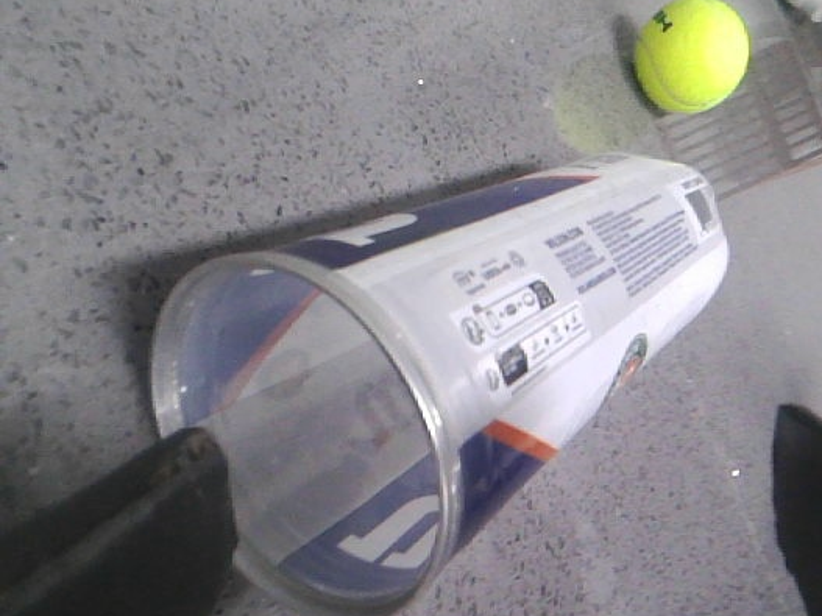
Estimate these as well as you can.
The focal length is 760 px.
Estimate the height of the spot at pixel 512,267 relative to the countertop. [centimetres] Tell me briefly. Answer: It's 6.9 cm up.
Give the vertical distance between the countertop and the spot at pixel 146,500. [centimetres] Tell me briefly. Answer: It's 8.4 cm up.
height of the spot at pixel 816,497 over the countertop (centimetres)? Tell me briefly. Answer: It's 13.1 cm up.
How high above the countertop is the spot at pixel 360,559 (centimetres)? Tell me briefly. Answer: Its height is 2.4 cm.
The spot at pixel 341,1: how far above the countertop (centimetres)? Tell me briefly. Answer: Its height is 0.0 cm.
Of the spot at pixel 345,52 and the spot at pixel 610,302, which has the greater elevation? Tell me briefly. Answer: It's the spot at pixel 610,302.
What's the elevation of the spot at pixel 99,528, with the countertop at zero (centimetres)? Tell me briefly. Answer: Its height is 8.5 cm.
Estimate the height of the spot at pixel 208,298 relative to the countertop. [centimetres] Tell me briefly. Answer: It's 2.6 cm up.
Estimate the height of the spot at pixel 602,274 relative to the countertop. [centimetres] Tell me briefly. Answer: Its height is 7.2 cm.
